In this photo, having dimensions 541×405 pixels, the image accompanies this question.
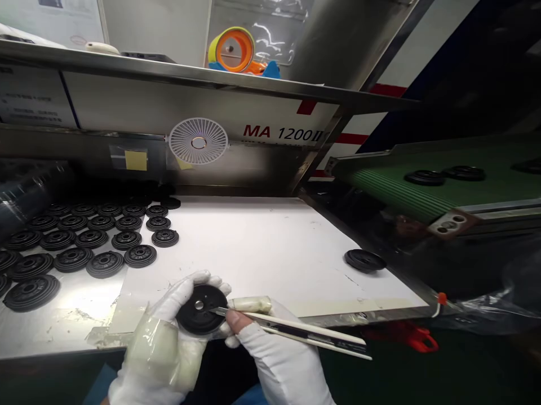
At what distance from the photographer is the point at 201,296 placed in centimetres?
23.1

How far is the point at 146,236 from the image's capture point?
0.35m

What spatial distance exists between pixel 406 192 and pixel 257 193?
0.84 metres

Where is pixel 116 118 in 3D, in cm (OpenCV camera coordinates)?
(-54.5, -41.4, 49.0)

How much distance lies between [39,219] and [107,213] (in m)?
0.14

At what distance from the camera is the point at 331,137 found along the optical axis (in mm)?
685

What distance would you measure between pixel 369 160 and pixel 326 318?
26.64 inches

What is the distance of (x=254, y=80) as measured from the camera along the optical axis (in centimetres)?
31.8

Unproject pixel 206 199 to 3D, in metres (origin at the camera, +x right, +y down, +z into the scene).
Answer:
(-0.215, -0.015, 0.577)

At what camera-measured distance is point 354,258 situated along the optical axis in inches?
19.73

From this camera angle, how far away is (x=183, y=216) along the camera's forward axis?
453 millimetres

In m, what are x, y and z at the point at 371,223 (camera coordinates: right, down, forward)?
(0.426, 0.124, 1.043)

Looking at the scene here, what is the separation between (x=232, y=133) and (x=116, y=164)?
43.7cm

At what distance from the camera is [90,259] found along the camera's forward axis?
0.24m

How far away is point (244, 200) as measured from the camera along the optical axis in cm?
63.9

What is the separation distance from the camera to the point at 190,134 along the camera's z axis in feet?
1.26

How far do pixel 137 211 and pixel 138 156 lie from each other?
0.838 feet

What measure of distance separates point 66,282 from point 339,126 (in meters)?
0.86
